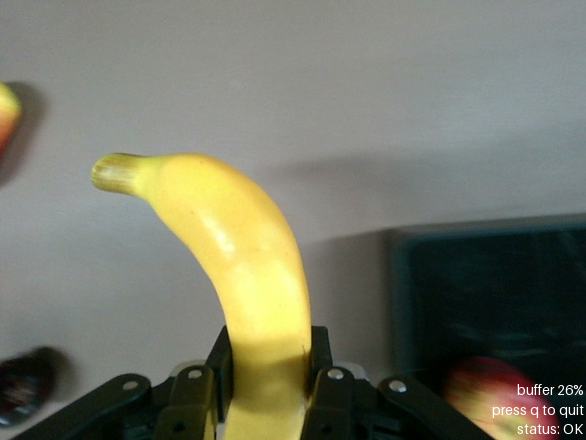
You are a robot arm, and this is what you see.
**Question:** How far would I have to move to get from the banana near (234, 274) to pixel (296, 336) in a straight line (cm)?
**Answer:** 3.1 centimeters

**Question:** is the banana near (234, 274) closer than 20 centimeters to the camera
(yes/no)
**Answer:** yes

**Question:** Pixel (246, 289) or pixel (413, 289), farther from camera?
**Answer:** pixel (413, 289)

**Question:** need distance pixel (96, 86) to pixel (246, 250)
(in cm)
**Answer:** 29.4 centimeters

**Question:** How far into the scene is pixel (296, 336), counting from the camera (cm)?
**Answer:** 12.5 centimeters

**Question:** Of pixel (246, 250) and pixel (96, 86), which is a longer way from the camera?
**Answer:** pixel (96, 86)

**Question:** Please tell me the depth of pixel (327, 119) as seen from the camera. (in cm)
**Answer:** 31.0 centimeters

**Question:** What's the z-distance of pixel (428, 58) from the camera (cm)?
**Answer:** 29.9 centimeters

